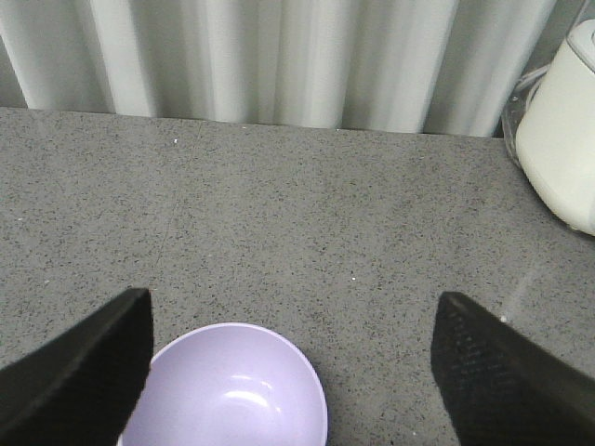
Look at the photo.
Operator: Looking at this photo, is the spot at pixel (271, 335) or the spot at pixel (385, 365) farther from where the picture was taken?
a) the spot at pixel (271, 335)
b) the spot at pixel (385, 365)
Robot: b
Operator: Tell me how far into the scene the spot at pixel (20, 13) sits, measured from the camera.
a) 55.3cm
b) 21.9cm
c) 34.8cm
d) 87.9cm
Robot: a
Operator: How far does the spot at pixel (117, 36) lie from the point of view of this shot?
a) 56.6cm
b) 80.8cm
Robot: a
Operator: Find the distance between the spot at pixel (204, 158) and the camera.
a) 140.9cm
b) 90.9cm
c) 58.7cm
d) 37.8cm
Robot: c
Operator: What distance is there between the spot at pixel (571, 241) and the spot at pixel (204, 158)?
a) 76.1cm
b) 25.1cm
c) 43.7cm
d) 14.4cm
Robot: c
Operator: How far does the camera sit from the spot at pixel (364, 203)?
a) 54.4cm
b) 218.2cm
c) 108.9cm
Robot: a
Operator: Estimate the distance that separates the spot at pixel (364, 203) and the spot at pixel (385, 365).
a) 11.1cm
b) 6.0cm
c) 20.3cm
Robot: c
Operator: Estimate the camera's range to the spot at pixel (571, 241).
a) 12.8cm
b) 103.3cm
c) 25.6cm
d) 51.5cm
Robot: d
